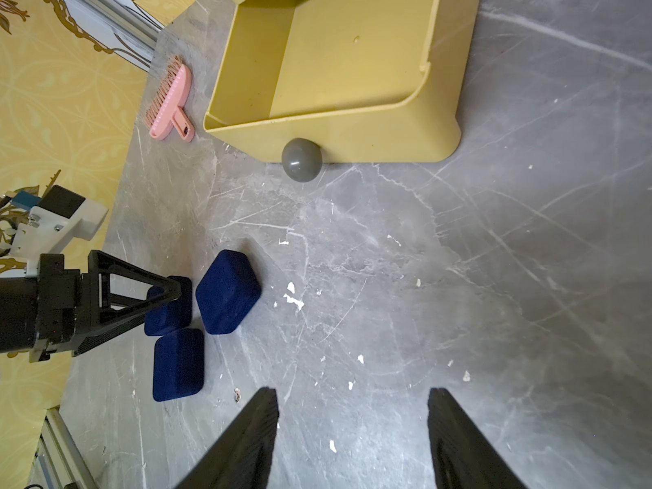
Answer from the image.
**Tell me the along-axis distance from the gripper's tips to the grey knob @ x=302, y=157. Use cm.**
13.2 centimetres

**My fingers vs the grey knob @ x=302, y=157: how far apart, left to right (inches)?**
Left: 1.3 inches

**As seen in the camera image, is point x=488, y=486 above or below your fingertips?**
Below

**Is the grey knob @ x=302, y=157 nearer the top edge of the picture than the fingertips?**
Yes

